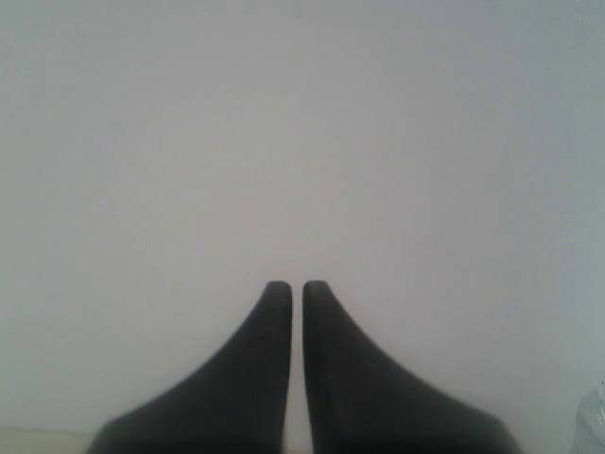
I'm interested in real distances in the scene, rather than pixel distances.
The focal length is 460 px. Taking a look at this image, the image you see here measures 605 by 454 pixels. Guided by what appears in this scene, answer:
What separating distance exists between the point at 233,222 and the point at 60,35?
310 mm

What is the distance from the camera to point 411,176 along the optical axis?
605mm

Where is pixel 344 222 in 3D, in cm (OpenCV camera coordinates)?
(5.9, 2.2, 62.4)

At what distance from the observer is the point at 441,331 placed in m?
0.67

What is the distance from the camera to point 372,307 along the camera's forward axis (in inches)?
26.03

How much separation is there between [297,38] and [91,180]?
12.76 inches

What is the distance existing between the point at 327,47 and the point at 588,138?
0.35 m

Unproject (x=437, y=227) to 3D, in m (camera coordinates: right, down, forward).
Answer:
(0.183, 0.029, 0.626)

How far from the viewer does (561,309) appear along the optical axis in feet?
2.16

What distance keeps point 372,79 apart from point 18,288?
0.56 meters

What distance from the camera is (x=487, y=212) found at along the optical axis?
619mm

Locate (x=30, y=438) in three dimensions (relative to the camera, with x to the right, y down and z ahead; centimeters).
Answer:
(-40.4, 34.8, 70.2)

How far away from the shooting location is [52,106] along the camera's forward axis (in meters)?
0.59

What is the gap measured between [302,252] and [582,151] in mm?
380

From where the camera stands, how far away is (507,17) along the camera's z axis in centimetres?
54.9

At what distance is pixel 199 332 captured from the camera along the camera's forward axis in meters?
0.67

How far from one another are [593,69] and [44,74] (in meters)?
0.67

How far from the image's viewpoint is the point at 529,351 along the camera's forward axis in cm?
67.4
